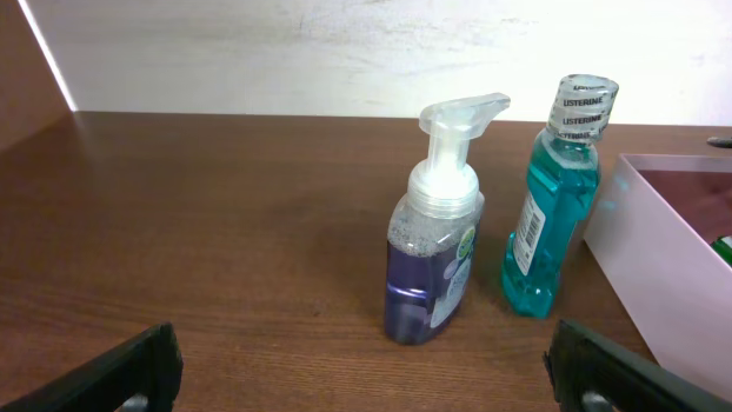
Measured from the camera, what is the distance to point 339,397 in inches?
9.52

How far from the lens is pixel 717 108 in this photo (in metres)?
0.56

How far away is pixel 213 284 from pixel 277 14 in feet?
1.35

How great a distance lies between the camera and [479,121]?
20.1 centimetres

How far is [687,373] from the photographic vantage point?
23.4cm

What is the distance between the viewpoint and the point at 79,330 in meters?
0.29

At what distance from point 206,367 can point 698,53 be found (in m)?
0.71

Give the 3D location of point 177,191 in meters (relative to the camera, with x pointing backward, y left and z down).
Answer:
(-0.447, 0.221, -0.017)

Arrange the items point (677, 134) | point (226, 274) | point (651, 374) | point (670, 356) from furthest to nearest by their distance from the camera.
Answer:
point (677, 134)
point (226, 274)
point (670, 356)
point (651, 374)

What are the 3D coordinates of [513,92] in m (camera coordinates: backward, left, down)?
(-0.579, -0.226, -0.173)

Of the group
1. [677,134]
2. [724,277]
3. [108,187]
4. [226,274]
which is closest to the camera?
[724,277]

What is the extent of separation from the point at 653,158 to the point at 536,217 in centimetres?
14.0

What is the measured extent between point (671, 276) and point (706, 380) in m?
0.06

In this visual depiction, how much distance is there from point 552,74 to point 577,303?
0.39 meters

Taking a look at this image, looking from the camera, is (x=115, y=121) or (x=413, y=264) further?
(x=115, y=121)

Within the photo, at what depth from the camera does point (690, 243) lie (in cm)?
23.5

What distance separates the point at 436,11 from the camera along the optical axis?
0.53 metres

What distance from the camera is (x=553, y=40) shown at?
53.2 centimetres

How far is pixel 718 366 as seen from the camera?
21.2cm

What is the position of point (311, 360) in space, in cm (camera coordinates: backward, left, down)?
(-26.4, 3.8, 10.7)

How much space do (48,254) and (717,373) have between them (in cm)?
52.3

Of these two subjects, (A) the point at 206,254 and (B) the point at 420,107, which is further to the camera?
(B) the point at 420,107

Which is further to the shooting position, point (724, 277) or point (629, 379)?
point (724, 277)
